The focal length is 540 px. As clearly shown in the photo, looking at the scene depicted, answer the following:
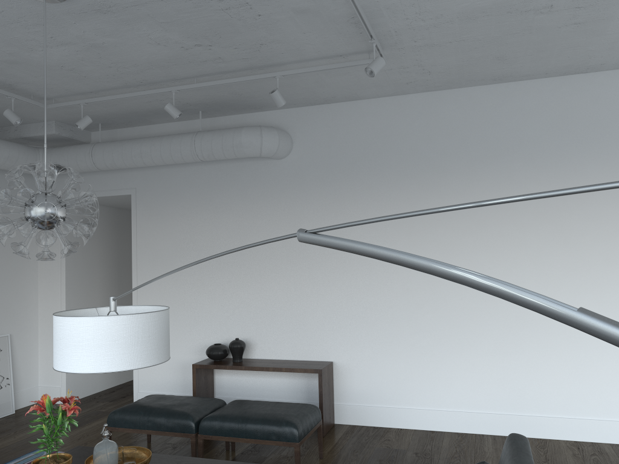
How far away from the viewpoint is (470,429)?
4.93 m

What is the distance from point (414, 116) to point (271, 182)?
161 centimetres

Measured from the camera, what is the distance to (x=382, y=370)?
5.21m

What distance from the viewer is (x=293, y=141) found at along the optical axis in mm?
5590

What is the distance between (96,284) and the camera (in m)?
6.94

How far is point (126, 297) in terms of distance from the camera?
24.7 ft

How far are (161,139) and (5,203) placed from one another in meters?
2.98

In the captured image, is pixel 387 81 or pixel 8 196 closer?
pixel 8 196

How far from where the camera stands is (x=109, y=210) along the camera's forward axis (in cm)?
725

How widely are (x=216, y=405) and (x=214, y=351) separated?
96 centimetres

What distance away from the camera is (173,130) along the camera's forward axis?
238 inches

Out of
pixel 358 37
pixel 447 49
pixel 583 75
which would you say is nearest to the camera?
pixel 358 37

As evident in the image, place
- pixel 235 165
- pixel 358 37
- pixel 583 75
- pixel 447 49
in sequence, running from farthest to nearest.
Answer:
pixel 235 165 → pixel 583 75 → pixel 447 49 → pixel 358 37

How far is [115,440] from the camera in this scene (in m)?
5.01

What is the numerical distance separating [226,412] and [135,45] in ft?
9.33

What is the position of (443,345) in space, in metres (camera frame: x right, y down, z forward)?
(1.26, 1.07, 5.05)

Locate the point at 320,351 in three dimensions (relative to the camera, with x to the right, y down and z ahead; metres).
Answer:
(0.11, 1.21, 5.42)

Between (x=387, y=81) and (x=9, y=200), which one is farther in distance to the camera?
(x=387, y=81)

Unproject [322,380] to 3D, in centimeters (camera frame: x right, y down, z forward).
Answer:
(12, 138, 496)

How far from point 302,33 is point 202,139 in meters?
2.02

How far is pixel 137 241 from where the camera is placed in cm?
613

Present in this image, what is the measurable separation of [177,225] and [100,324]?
4159 millimetres

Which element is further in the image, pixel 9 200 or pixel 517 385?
pixel 517 385
